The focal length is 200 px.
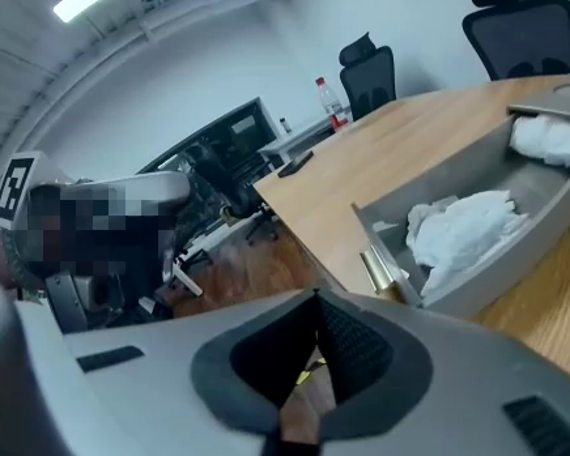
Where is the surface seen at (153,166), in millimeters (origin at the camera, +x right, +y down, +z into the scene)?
(-1686, -714, 2242)

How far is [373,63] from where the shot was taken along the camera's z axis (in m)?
0.958

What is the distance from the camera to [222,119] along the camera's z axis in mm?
2238

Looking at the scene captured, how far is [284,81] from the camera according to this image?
6.985 ft

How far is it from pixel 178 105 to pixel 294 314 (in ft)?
9.069

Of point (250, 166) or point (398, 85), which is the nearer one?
point (398, 85)

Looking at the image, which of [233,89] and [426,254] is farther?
[233,89]

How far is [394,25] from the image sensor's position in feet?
2.878

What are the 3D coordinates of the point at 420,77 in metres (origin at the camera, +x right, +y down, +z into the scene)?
(1.043, -1.163, 1.043)

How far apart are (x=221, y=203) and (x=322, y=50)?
2331mm

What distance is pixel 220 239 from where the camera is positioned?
2844mm

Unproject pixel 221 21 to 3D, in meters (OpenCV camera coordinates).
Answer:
(-0.921, -2.510, 1.657)

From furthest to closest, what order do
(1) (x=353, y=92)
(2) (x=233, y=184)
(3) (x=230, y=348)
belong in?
1. (2) (x=233, y=184)
2. (1) (x=353, y=92)
3. (3) (x=230, y=348)

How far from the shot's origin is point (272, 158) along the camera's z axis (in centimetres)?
227.8

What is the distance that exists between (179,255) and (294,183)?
7.604ft

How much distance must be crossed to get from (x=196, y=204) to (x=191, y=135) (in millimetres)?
927

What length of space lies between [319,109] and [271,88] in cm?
71.0

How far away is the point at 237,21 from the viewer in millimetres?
1694

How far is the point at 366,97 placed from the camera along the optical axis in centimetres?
116.5

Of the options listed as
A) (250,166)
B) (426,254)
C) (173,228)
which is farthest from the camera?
(250,166)

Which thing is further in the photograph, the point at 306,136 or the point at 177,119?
the point at 177,119

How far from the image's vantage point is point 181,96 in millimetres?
1967

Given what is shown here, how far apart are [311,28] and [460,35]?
1.594 metres
